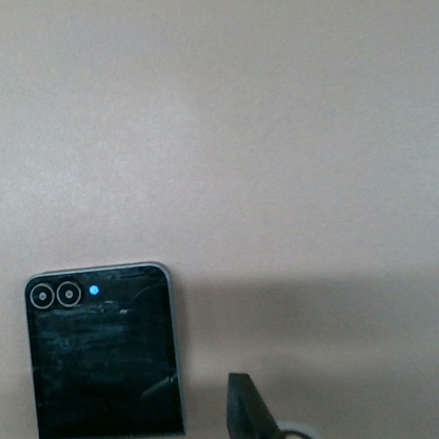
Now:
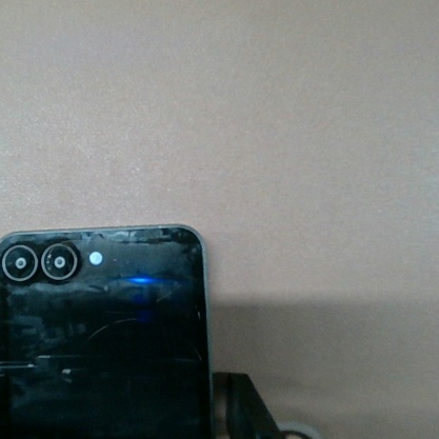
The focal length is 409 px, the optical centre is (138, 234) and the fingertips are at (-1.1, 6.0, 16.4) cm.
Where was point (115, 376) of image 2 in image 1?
[112, 370]
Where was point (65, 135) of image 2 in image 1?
[67, 197]
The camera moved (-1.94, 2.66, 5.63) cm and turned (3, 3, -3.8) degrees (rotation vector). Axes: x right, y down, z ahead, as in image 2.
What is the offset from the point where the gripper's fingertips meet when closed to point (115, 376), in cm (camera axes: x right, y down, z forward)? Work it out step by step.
Same point in image 1: (112, 370)
Lens distortion: small
Corrected for the turn = (112, 370) rotated by (-3, -3, 3.8) degrees = (80, 392)
Shift in x = 80 - 115 = -35 px
Pixels from centre = 80 - 138 = -58 px
Depth = (focal length * move right - pixels from centre * move ahead) / shift = (409 * (-1.94) - (-58) * 5.63) / (-35) = (-793.46 - (-326.54)) / (-35) = -466.92 / (-35) = 13.3 cm
Right of the camera = (x - centre x) * depth / focal length = (115 - 138) * 13.3 / 409 = -0.7 cm
Down from the camera = (y - centre y) * depth / focal length = (376 - 234) * 13.3 / 409 = 4.6 cm
Offset = (right, down, depth) - fingertips = (-0.7, 4.6, 13.3) - (-1.1, 6.0, 16.4) = (0.4, -1.4, -3.1) cm
If I closed now, would that point be between the fingertips? maybe
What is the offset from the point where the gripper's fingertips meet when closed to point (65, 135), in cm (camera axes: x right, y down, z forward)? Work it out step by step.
Same point in image 1: (67, 197)
Lens distortion: small
Corrected for the turn = (67, 197) rotated by (-3, -3, 3.8) degrees = (47, 213)
Shift in y = 213 - 135 = 78 px
Pixels from centre = 213 - 234 = -21 px
Depth = (focal length * move down - pixels from centre * move ahead) / shift = (409 * 2.66 - (-21) * 5.63) / 78 = (1087.94 - (-118.23)) / 78 = 1206.17 / 78 = 15.5 cm
Right of the camera = (x - centre x) * depth / focal length = (65 - 138) * 15.5 / 409 = -2.8 cm
Down from the camera = (y - centre y) * depth / focal length = (135 - 234) * 15.5 / 409 = -3.8 cm
Offset = (right, down, depth) - fingertips = (-2.8, -3.8, 15.5) - (-1.1, 6.0, 16.4) = (-1.7, -9.8, -0.9) cm
If I closed now, would that point be between the fingertips? no
